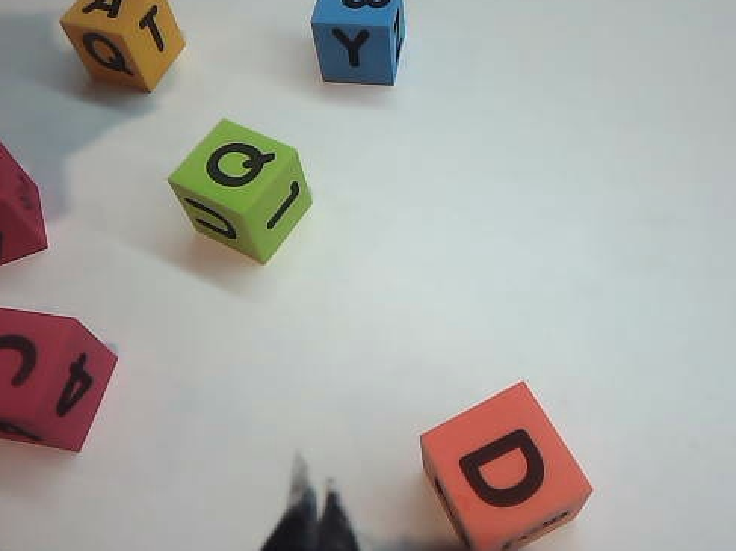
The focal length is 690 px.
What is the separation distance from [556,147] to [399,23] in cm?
13.4

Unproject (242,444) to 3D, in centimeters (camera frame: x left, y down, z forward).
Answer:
(6.2, 8.3, 34.5)

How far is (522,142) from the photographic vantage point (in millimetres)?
422

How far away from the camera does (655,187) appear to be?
39.5cm

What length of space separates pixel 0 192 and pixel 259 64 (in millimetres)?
191

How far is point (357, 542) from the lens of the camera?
317 mm

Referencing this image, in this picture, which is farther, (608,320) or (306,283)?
(306,283)

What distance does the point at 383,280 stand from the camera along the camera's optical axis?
383 mm

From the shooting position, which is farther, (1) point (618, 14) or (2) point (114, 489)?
(1) point (618, 14)

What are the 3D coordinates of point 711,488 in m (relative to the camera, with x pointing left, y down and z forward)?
(-0.154, 0.096, 0.313)

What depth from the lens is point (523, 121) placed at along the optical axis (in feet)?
1.412

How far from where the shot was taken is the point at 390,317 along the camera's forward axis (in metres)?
0.371

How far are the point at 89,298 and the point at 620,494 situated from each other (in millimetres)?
297

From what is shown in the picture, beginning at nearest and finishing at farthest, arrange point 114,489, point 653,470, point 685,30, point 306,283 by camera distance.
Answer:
point 653,470 < point 114,489 < point 306,283 < point 685,30

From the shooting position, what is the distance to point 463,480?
0.276 m

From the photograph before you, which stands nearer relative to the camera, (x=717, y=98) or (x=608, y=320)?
(x=608, y=320)

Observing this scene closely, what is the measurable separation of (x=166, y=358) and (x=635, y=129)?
0.307 meters

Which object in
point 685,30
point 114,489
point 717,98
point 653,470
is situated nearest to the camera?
point 653,470

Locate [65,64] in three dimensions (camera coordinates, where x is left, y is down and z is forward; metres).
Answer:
(0.220, -0.154, 0.500)

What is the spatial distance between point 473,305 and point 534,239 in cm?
5.5

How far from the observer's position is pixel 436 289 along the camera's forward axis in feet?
1.238

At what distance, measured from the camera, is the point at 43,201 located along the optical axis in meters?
0.437

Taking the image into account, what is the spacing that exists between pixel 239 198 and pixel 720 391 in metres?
0.257
